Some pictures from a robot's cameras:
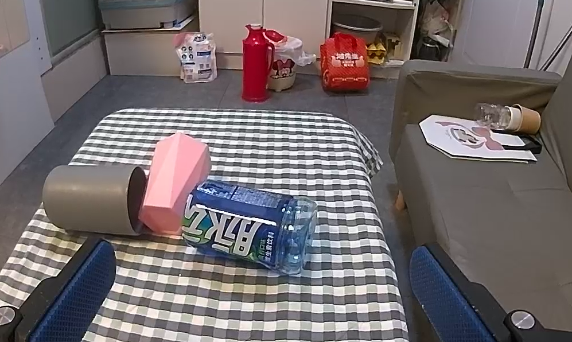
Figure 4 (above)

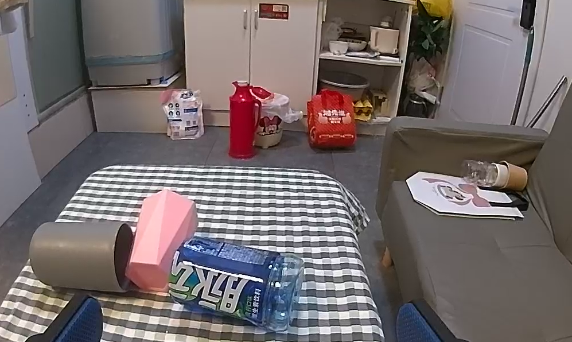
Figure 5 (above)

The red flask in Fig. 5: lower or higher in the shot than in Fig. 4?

lower

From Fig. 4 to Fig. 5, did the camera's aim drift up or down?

up

